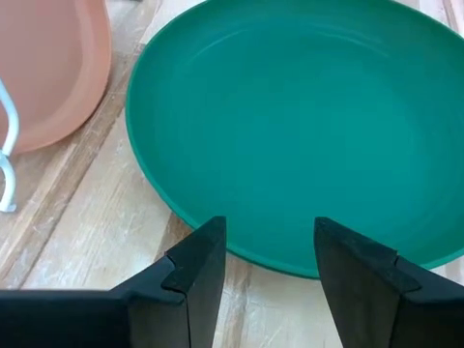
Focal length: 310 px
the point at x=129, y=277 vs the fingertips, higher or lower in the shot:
lower
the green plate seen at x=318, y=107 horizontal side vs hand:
right
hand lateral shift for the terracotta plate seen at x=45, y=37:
15.9 cm to the left
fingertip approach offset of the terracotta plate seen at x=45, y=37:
16.0 cm
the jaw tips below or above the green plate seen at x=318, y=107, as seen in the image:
below
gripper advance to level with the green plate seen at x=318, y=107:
15.9 cm
